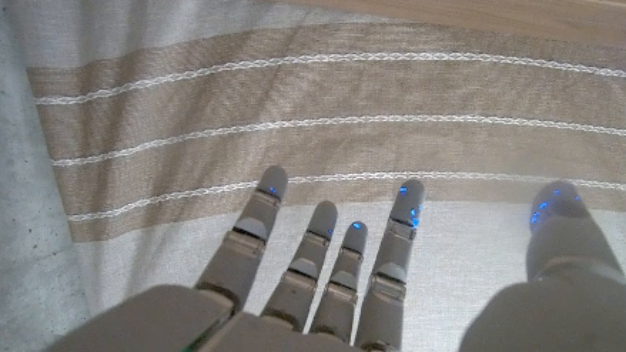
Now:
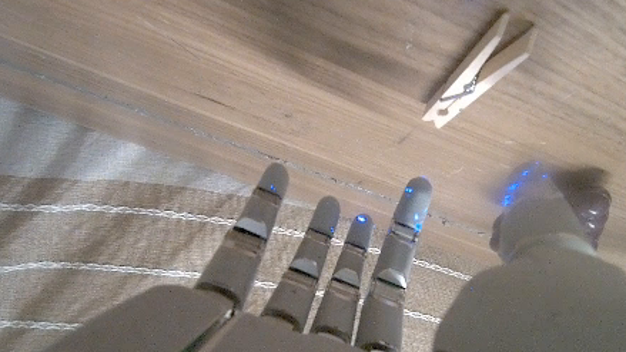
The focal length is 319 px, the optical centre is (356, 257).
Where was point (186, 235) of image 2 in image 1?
[265, 84]
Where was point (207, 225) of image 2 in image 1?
[282, 68]
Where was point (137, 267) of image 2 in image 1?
[232, 126]
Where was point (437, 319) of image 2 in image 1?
[530, 121]
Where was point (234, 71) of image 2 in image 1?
out of view
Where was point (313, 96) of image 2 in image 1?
out of view
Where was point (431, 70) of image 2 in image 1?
out of view
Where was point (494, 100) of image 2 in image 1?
out of view
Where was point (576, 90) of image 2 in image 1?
out of view
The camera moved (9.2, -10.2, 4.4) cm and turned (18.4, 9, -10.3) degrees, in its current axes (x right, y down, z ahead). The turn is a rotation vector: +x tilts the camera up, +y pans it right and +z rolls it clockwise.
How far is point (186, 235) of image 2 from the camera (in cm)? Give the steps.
Same point in image 1: (265, 84)
Lens distortion: small, but non-square pixels can throw off triangulation
Depth by eye: about 62.5 cm
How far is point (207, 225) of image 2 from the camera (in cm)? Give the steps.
Same point in image 1: (282, 68)
Lens distortion: small, but non-square pixels can throw off triangulation
Depth by eye: about 63.2 cm
